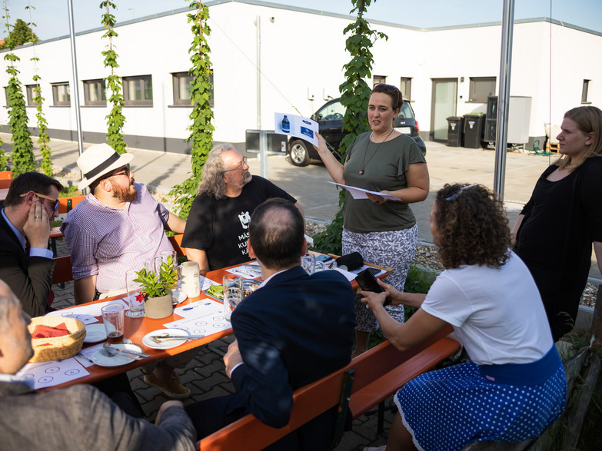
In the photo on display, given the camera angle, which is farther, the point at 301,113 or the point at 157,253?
the point at 301,113

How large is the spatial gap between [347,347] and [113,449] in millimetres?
989

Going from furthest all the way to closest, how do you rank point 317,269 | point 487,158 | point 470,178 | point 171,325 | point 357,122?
point 487,158, point 470,178, point 357,122, point 317,269, point 171,325

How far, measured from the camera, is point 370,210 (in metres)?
3.56

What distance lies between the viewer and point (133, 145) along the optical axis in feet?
62.4

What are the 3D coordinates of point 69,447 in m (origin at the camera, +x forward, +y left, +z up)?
(1.33, 0.60, -0.58)

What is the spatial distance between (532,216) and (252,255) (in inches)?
75.1

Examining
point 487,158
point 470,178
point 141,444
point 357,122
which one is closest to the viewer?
point 141,444

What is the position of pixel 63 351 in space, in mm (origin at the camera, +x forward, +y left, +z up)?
(2168, 1011, -537)

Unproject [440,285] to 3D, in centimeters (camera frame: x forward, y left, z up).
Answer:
(208, -57, -24)

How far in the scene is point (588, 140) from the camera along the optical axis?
2915 millimetres

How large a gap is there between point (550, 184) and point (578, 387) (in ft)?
3.81

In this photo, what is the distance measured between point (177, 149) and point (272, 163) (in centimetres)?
404

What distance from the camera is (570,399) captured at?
9.19 feet

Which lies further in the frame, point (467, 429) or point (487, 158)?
point (487, 158)

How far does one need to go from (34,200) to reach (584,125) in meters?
3.15

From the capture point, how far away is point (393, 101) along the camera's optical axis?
3479mm

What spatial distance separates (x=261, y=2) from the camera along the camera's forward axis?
15.0 m

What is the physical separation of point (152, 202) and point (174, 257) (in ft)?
2.99

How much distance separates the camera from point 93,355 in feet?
7.21

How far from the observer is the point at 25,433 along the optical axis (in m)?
1.28

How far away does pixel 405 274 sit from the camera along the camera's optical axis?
145 inches

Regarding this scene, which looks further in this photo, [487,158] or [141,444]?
[487,158]
